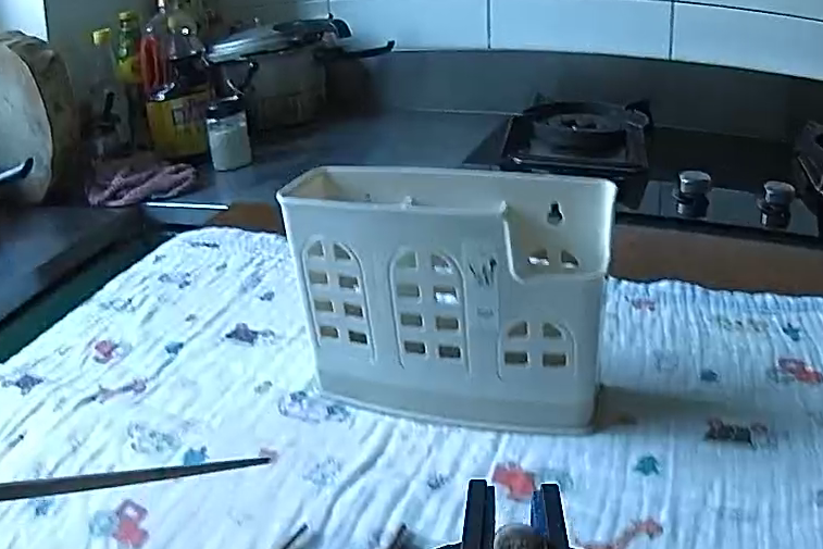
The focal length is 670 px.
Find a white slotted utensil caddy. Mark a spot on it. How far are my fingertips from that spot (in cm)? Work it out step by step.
Where the fingertips would meet: at (508, 520), depth ≈ 12.9 cm
White slotted utensil caddy: at (448, 289), depth ≈ 37.6 cm
Ahead = object depth − fingertip depth = 37.6 − 12.9 = 24.7 cm
Right of the fingertips ≈ -3.2 cm
Down from the fingertips ≈ -6.3 cm
Straight-line distance = √(ahead² + right² + down²) = √(24.7² + (-3.2)² + (-6.3)²) = 25.7 cm
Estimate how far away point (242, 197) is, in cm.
85.4
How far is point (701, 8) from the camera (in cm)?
102.0
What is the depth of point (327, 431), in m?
0.42
